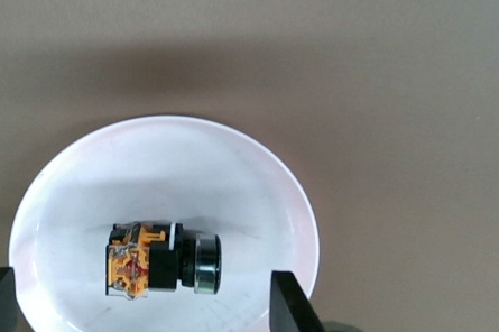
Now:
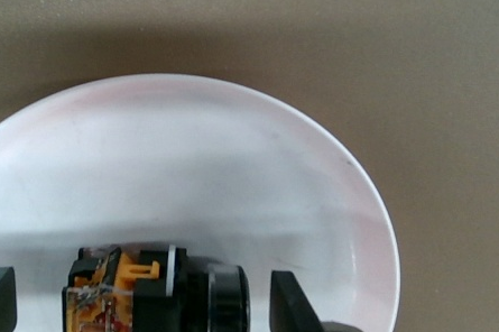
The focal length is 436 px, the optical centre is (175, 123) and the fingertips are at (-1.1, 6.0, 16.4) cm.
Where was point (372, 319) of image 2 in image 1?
[305, 270]
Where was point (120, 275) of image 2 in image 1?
[141, 239]
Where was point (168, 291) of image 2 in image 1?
[170, 247]
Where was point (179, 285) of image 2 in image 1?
[178, 243]
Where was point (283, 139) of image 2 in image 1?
[244, 153]
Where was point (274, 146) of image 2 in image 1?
[238, 157]
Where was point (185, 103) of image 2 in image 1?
[182, 132]
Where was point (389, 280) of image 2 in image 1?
[313, 245]
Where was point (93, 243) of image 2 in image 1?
[122, 220]
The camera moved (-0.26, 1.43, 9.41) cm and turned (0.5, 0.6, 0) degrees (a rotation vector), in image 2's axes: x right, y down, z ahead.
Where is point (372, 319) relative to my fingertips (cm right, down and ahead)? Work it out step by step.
Same point in image 1: (305, 270)
Lens distortion: small
Corrected for the turn = (305, 270) rotated by (-0.5, -0.6, 0) degrees = (300, 274)
Parallax in x = 300 - 372 = -72 px
Pixels from centre = 300 - 175 = 125 px
Depth = (focal length * move right - pixels from centre * move ahead) / parallax = (436 * (-0.26) - 125 * 9.41) / (-72) = (-113.36 - 1176.25) / (-72) = -1289.61 / (-72) = 17.9 cm
Right of the camera: about 8.2 cm
Down from the camera: about 8.2 cm
From the fingertips = (right, down, depth) - fingertips = (8.2, 8.2, 17.9) - (-1.1, 6.0, 16.4) = (9.3, 2.2, 1.5) cm
Between the fingers? no
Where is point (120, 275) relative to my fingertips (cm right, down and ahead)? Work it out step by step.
Same point in image 1: (141, 239)
Lens distortion: small
Corrected for the turn = (141, 239) rotated by (-0.5, -0.6, 0) degrees = (136, 243)
Parallax in y = 243 - 275 = -32 px
Pixels from centre = 243 - 123 = 120 px
Depth = (focal length * move down - pixels from centre * move ahead) / parallax = (436 * 1.43 - 120 * 9.41) / (-32) = (623.48 - 1129.2) / (-32) = -505.72 / (-32) = 15.8 cm
Right of the camera = (x - centre x) * depth / focal length = (120 - 175) * 15.8 / 436 = -2.0 cm
Down from the camera = (y - centre y) * depth / focal length = (275 - 123) * 15.8 / 436 = 5.5 cm
From the fingertips = (right, down, depth) - fingertips = (-2.0, 5.5, 15.8) - (-1.1, 6.0, 16.4) = (-0.9, -0.5, -0.6) cm
Between the fingers? yes
